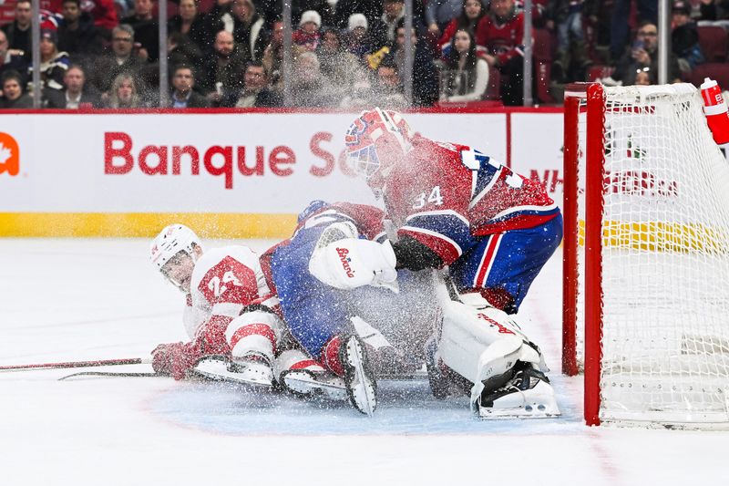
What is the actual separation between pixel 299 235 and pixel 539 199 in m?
0.78

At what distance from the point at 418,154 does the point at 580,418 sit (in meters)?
1.04

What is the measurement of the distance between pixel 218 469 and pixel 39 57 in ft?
40.2

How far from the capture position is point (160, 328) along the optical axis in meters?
11.4

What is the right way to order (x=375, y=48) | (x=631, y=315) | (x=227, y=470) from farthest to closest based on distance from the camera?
(x=375, y=48) → (x=631, y=315) → (x=227, y=470)

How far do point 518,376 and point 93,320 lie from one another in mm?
4613

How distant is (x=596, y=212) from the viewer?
716 cm

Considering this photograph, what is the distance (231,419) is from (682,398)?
4.26 feet

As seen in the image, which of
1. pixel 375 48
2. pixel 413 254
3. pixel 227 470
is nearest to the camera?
pixel 227 470

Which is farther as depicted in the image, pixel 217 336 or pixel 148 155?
pixel 148 155

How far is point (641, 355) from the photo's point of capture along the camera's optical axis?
331 inches

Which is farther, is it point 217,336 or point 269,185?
point 269,185

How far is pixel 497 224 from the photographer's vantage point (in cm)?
834

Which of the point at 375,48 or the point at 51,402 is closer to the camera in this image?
the point at 51,402

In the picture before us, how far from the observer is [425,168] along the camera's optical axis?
793cm

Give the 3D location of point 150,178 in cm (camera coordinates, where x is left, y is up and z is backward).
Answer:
(144, 44, -1839)

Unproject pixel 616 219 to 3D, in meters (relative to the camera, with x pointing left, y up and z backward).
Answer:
(-0.82, 0.08, -8.84)

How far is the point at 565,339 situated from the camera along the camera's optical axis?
9.07 m

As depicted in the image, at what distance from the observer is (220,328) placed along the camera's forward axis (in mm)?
8414

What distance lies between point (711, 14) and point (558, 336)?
9.18 metres

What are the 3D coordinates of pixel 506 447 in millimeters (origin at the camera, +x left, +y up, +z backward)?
(-354, -509, -6805)

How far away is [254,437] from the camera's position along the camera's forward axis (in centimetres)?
709

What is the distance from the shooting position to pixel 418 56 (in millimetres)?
17391
